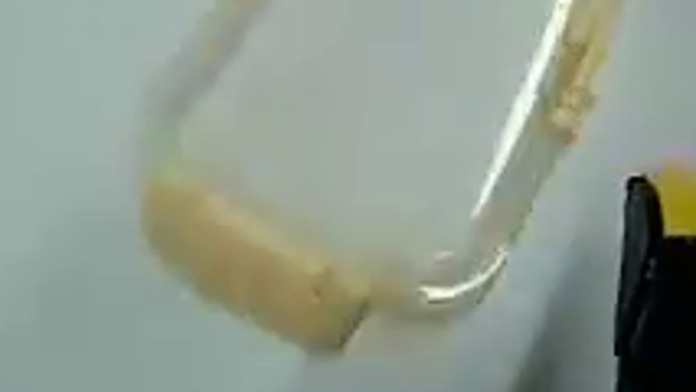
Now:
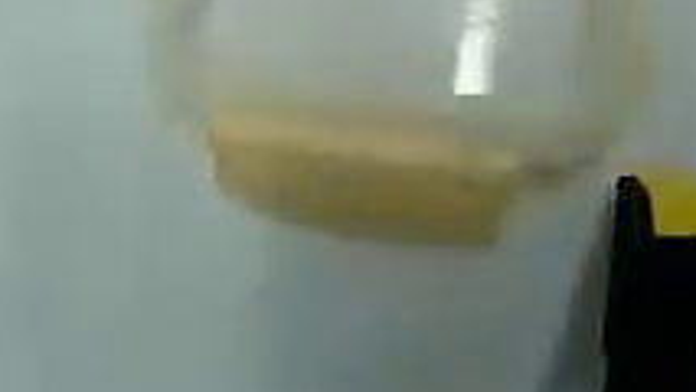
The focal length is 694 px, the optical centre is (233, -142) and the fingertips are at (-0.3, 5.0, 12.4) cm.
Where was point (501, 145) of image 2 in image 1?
[366, 275]
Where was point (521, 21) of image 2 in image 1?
[436, 195]
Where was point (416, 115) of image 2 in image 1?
[315, 235]
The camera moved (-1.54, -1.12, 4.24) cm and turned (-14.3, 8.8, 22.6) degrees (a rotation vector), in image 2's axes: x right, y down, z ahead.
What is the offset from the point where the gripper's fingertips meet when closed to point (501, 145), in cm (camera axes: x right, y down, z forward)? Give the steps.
Match in image 1: (366, 275)
Lens distortion: too large to triangulate
Estimated depth ≈ 13.1 cm
Right of the camera ≈ 5.7 cm
Down from the camera ≈ 6.1 cm
From the fingertips = (right, down, depth) − fingertips = (5.7, 6.1, 13.1) − (-0.3, 5.0, 12.4) = (6.0, 1.1, 0.7) cm
Between the fingers? no
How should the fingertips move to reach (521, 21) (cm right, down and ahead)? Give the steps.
Match in image 1: (436, 195)
Lens distortion: too large to triangulate
Estimated depth ≈ 14.1 cm
Right of the camera ≈ 6.4 cm
Down from the camera ≈ 3.6 cm
From the fingertips = (right, down, depth) − fingertips = (6.4, 3.6, 14.1) − (-0.3, 5.0, 12.4) = (6.7, -1.4, 1.7) cm
Between the fingers? no
